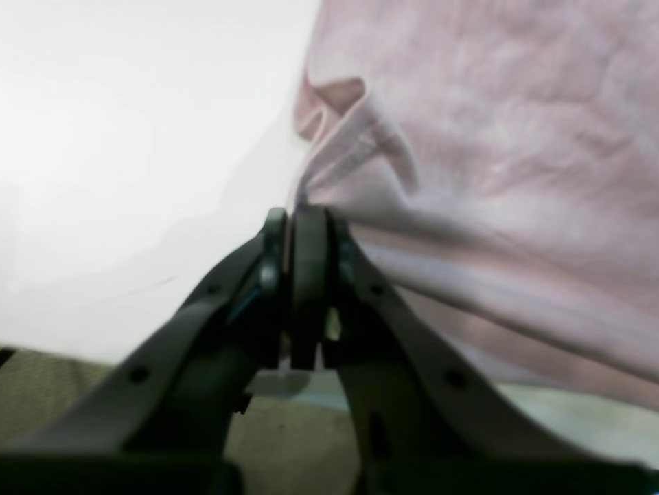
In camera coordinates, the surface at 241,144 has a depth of 15.5 cm.
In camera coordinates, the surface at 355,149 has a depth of 14.5 cm.
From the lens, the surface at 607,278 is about 18.5 cm away.
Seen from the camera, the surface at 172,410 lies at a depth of 5.9 cm.
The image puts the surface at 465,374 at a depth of 6.6 cm.
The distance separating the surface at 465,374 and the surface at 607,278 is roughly 16.1 cm.
